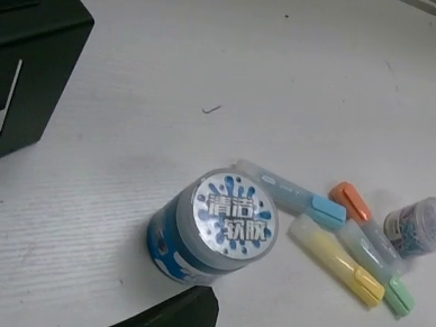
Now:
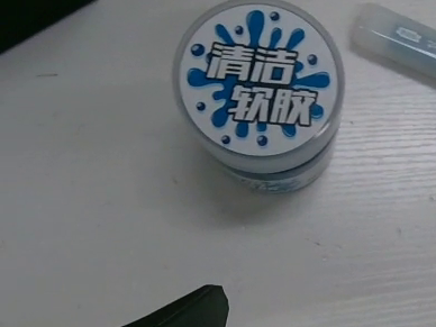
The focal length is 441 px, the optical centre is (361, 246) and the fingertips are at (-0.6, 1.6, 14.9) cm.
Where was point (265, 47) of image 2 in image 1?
[236, 197]
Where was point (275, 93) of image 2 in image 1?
[245, 223]
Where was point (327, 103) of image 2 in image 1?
[272, 228]
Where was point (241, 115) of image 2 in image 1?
[230, 236]
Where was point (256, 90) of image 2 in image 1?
[236, 221]
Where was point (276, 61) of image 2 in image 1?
[243, 204]
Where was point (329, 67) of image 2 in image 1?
[269, 208]
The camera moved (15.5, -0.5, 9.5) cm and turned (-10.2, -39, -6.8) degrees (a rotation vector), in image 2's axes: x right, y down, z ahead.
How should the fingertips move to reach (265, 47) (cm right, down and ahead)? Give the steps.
In image 1: (236, 197)
Lens distortion: small
Without the rotation = (236, 197) rotated by (10.2, 39, 6.8) degrees = (564, 111)
Parallax in x = 564 - 265 = 299 px
Pixels from centre = 564 - 361 = 203 px
Depth = (focal length · move right - pixels from centre · move ahead) / parallax = (441 · 15.5 - 203 · 9.5) / 299 = (6835.5 - 1928.5) / 299 = 4907 / 299 = 16.4 cm
Right of the camera = (x - centre x) · depth / focal length = (265 - 361) · 16.4 / 441 = -3.6 cm
Down from the camera = (y - centre y) · depth / focal length = (47 - 246) · 16.4 / 441 = -7.4 cm
Offset = (right, down, depth) - fingertips = (-3.6, -7.4, 16.4) - (-0.6, 1.6, 14.9) = (-3.0, -9.0, 1.5) cm
Between the fingers? no
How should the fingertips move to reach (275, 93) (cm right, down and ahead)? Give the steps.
In image 1: (245, 223)
Lens distortion: small
Without the rotation = (245, 223) rotated by (10.2, 39, 6.8) degrees = (571, 140)
Parallax in x = 571 - 275 = 296 px
Pixels from centre = 571 - 361 = 210 px
Depth = (focal length · move right - pixels from centre · move ahead) / parallax = (441 · 15.5 - 210 · 9.5) / 296 = (6835.5 - 1995) / 296 = 4840.5 / 296 = 16.4 cm
Right of the camera = (x - centre x) · depth / focal length = (275 - 361) · 16.4 / 441 = -3.2 cm
Down from the camera = (y - centre y) · depth / focal length = (93 - 246) · 16.4 / 441 = -5.7 cm
Offset = (right, down, depth) - fingertips = (-3.2, -5.7, 16.4) - (-0.6, 1.6, 14.9) = (-2.6, -7.3, 1.5) cm
Between the fingers? no
